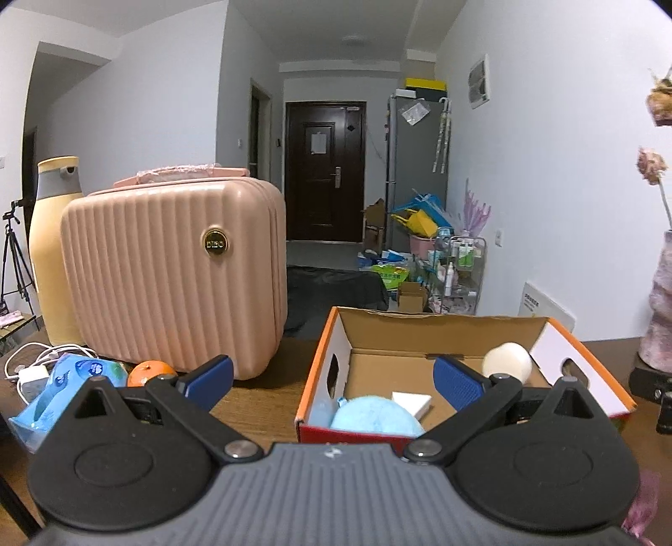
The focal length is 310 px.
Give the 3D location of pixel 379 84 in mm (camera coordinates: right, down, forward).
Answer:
(653, -2823, 3858)

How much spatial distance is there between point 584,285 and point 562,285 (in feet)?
0.479

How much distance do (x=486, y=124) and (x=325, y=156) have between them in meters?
2.966

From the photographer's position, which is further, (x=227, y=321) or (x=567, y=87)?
(x=567, y=87)

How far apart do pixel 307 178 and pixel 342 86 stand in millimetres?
1490

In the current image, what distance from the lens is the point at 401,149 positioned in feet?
8.523

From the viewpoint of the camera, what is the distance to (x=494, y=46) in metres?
1.315

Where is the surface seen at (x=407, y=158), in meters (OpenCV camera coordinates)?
(0.655, -1.094, 2.621)

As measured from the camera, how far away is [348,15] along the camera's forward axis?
2288mm

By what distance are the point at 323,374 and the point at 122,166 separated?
119.38 inches

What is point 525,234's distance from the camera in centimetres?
129.9

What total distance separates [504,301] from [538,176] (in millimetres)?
686

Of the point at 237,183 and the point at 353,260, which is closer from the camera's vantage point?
the point at 237,183

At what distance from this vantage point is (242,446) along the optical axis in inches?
2.40

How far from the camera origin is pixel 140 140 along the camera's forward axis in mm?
2221

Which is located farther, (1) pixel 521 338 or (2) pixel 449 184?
(2) pixel 449 184

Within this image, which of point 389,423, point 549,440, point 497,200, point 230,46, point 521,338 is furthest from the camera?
point 230,46

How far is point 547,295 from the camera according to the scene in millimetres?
1092

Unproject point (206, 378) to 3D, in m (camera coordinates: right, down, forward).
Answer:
(-0.050, 0.038, 0.112)

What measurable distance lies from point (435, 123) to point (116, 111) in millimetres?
3010

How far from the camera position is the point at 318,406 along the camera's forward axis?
0.833 feet

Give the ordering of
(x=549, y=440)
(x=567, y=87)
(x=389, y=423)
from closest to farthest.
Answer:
(x=549, y=440), (x=389, y=423), (x=567, y=87)

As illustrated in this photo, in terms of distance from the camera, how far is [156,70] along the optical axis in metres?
2.009
